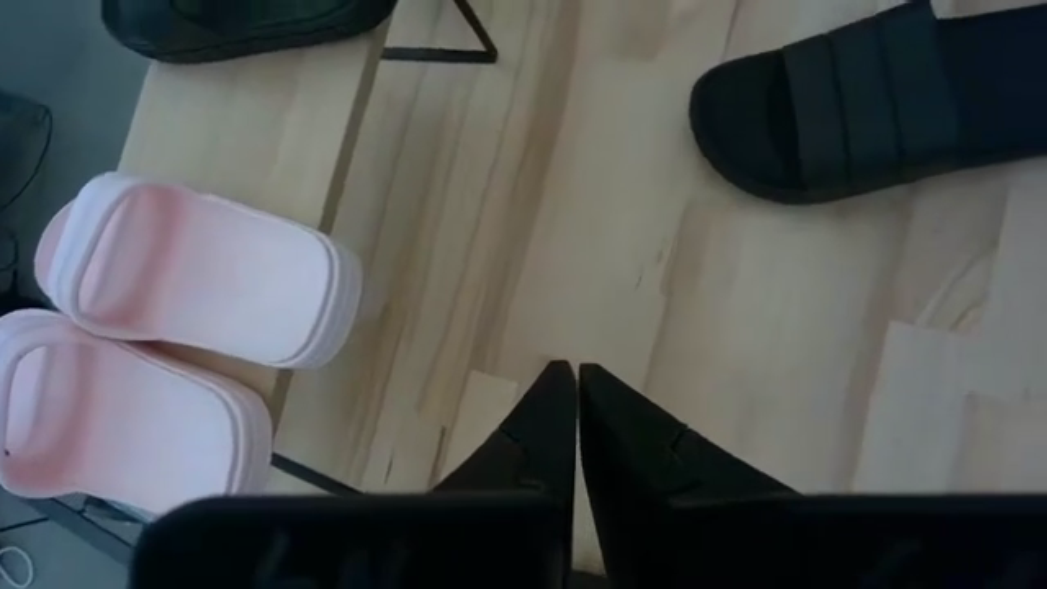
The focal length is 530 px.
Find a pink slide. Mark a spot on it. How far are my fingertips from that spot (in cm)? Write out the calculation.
Where the fingertips would meet: at (576, 391), depth ≈ 11.0 cm
Pink slide: at (175, 267), depth ≈ 30.5 cm
Ahead = object depth - fingertip depth = 30.5 - 11.0 = 19.5 cm
Right of the fingertips ≈ -21.4 cm
Down from the fingertips ≈ -3.7 cm
Total distance = √(ahead² + right² + down²) = √(19.5² + (-21.4)² + (-3.7)²) = 29.2 cm
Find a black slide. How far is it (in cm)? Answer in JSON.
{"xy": [184, 31], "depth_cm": 33.4}
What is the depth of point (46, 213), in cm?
187.7
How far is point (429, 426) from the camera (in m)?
0.429
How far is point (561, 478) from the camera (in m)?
0.062
